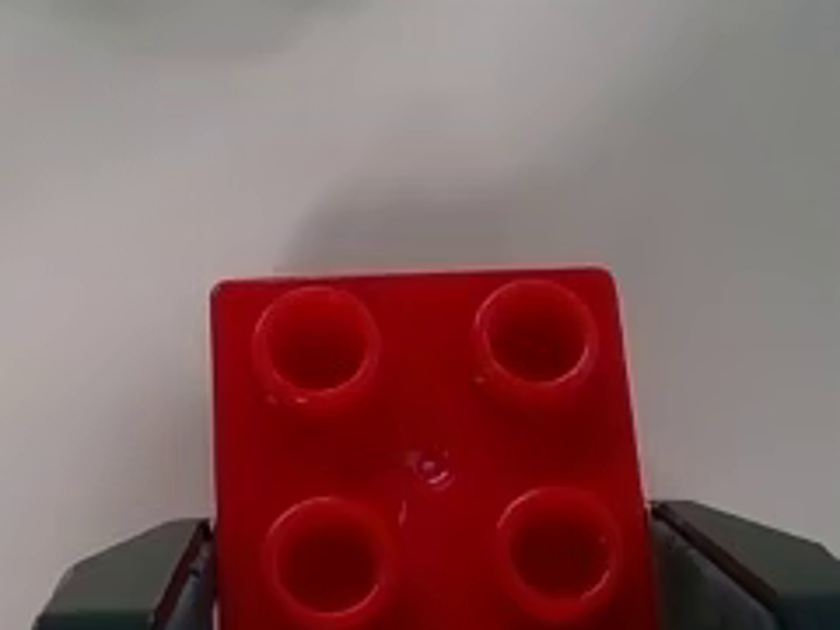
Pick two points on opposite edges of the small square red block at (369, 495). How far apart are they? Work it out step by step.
Physical size ≈ 2.9 cm
Edge pixels: (219, 502), (642, 485)
Size in the image = sqrt((642 - 219)^2 + (502 - 485)^2) = 423 px
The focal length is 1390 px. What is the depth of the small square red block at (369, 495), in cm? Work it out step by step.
Depth = focal length * physical size / size in the image = 1390 * 2.9 / 423 = 9.5 cm
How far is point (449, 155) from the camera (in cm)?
13.5
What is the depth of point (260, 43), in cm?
13.8
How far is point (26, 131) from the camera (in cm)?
13.5
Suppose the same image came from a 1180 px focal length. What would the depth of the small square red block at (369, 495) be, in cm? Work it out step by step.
Depth = focal length * physical size / size in the image = 1180 * 2.9 / 423 = 8.1 cm
